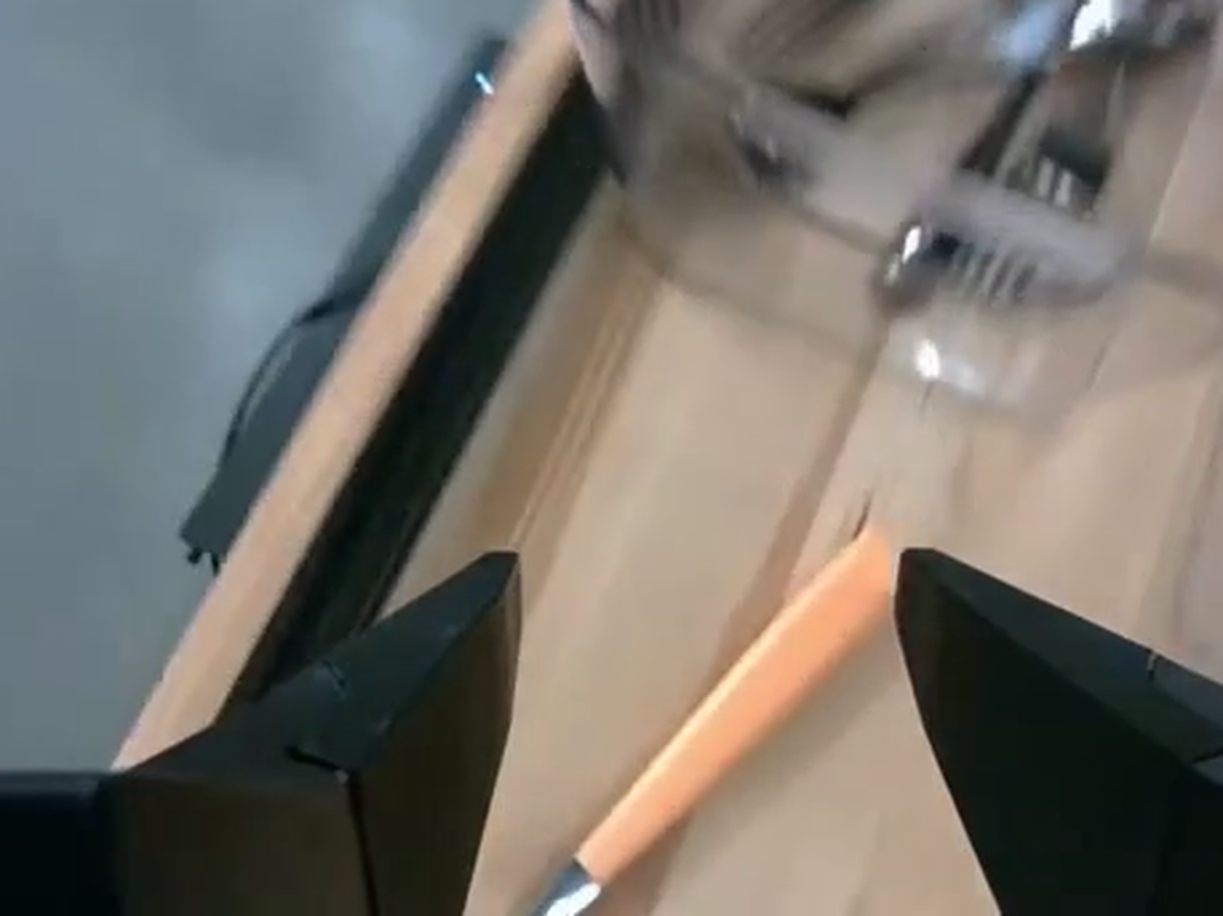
Q1. Point to an orange handle, then give the depth in centimetres.
A1. (743, 717), 22.5 cm

